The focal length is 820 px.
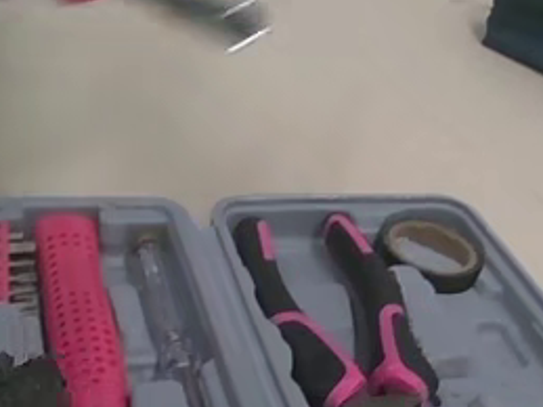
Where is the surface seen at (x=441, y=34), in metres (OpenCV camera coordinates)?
(0.121, -0.119, 0.594)

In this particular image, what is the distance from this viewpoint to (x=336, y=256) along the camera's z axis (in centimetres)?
31.6

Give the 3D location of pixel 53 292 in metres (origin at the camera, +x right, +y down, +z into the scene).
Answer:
(-0.069, 0.028, 0.261)

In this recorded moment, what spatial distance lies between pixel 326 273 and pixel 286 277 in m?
0.017

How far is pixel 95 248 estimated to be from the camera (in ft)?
0.933

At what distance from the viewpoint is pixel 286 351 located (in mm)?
259

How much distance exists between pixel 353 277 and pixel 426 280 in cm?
3.0

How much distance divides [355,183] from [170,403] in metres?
0.183

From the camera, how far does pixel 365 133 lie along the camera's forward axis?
0.435 meters

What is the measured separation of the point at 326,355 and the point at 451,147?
0.716 feet

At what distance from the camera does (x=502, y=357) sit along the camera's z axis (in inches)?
11.21

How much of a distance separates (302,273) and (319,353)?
0.178ft

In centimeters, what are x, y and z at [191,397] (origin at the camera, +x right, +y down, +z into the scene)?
(-2.4, 5.8, 24.1)

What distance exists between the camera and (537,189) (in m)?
0.424

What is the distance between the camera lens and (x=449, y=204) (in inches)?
13.97

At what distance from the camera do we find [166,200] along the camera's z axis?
31.3 cm

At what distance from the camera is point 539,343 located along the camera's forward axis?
0.294 metres

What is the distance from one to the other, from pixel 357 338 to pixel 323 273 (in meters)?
0.037
